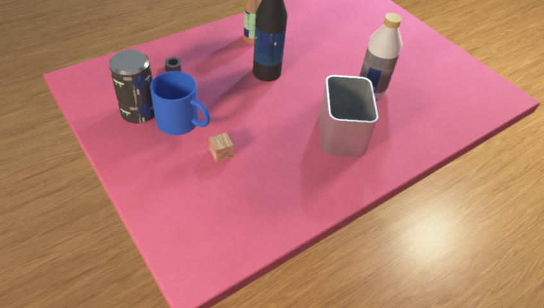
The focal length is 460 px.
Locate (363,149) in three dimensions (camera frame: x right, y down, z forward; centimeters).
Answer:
(16.2, -0.7, 81.2)

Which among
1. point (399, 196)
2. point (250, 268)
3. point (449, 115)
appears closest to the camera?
point (250, 268)

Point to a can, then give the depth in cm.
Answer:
(133, 85), 76.7 cm

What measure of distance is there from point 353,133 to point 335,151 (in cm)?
5.3

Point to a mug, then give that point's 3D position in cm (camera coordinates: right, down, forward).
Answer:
(179, 110), at (-15.7, -7.5, 78.4)

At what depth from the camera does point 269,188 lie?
2.511 feet

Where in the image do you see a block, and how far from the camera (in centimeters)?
(221,147), 77.5 centimeters

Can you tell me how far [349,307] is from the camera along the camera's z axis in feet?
4.156

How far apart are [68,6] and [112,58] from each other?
159.4 cm

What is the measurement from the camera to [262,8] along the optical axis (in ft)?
2.743

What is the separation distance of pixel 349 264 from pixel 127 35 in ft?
4.481

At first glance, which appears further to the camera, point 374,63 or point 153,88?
point 374,63

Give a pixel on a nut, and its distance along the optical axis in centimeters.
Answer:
(173, 64), 95.4 centimeters

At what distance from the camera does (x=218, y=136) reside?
790 millimetres

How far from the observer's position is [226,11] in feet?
7.165

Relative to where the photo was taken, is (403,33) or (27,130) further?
(27,130)

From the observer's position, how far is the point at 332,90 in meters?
0.857

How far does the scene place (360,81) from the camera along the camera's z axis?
0.840 meters

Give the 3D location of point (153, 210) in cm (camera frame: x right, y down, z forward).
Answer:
(-18.6, 8.8, 72.1)

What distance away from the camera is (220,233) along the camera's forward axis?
0.701 meters

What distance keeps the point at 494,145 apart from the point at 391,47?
1086 millimetres
